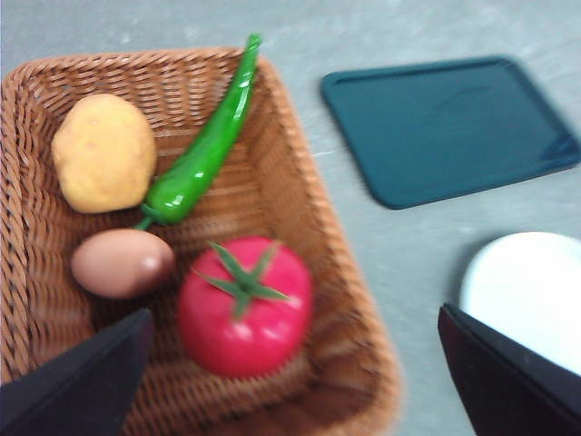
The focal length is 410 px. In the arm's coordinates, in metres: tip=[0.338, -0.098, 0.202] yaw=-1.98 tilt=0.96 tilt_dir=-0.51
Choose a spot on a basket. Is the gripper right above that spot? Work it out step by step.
Basket: at (300, 191)
Where the gripper would land: (261, 411)
Gap right in the image ≈ 0.018 m
Gap up in the image ≈ 0.137 m
Image right, in the arm's axes = (cos(yaw), sin(yaw)) = (cos(-1.98), sin(-1.98)) = (-0.398, -0.917)
Image up, in the arm's axes = (-sin(yaw), cos(yaw)) = (0.917, -0.398)
Move = gap right · image right + gap up · image up = 0.018 · (-0.398, -0.917) + 0.137 · (0.917, -0.398) = (0.118, -0.071) m
Goal = tip + move = (0.338, -0.098) + (0.118, -0.071) = (0.456, -0.169) m
Distance to move = √(0.118² + (-0.071)²) = 0.138 m
Lined up (within 0.02 m)? 0.138 ≥ 0.02, so no
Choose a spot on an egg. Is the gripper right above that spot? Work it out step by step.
Egg: at (121, 262)
Where the gripper would land: (261, 411)
Gap right in the image ≈ -0.091 m
Gap up in the image ≈ 0.074 m
Image right, in the arm's axes = (cos(yaw), sin(yaw)) = (cos(-1.98), sin(-1.98)) = (-0.398, -0.917)
Image up, in the arm's axes = (-sin(yaw), cos(yaw)) = (0.917, -0.398)
Move = gap right · image right + gap up · image up = -0.091 · (-0.398, -0.917) + 0.074 · (0.917, -0.398) = (0.104, 0.054) m
Goal = tip + move = (0.338, -0.098) + (0.104, 0.054) = (0.442, -0.044) m
Distance to move = √(0.104² + 0.054²) = 0.117 m
Lined up (within 0.02 m)? 0.117 ≥ 0.02, so no
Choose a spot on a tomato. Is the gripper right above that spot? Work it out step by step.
Tomato: at (246, 308)
Where the gripper would land: (261, 411)
Gap right in the image ≈ -0.014 m
Gap up in the image ≈ 0.038 m
Image right, in the arm's axes = (cos(yaw), sin(yaw)) = (cos(-1.98), sin(-1.98)) = (-0.398, -0.917)
Image up, in the arm's axes = (-sin(yaw), cos(yaw)) = (0.917, -0.398)
Move = gap right · image right + gap up · image up = -0.014 · (-0.398, -0.917) + 0.038 · (0.917, -0.398) = (0.040, -0.002) m
Goal = tip + move = (0.338, -0.098) + (0.040, -0.002) = (0.378, -0.100) m
Distance to move = √(0.040² + (-0.002)²) = 0.040 m
Lined up (within 0.02 m)? 0.040 ≥ 0.02, so no
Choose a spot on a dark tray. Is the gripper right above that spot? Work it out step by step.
Dark tray: at (445, 127)
Where the gripper would land: (261, 411)
Gap right in the image ≈ 0.177 m
Gap up in the image ≈ 0.272 m
Image right, in the arm's axes = (cos(yaw), sin(yaw)) = (cos(-1.98), sin(-1.98)) = (-0.398, -0.917)
Image up, in the arm's axes = (-sin(yaw), cos(yaw)) = (0.917, -0.398)
Move = gap right · image right + gap up · image up = 0.177 · (-0.398, -0.917) + 0.272 · (0.917, -0.398) = (0.179, -0.271) m
Goal = tip + move = (0.338, -0.098) + (0.179, -0.271) = (0.517, -0.369) m
Distance to move = √(0.179² + (-0.271)²) = 0.325 m
Lined up (within 0.02 m)? 0.325 ≥ 0.02, so no
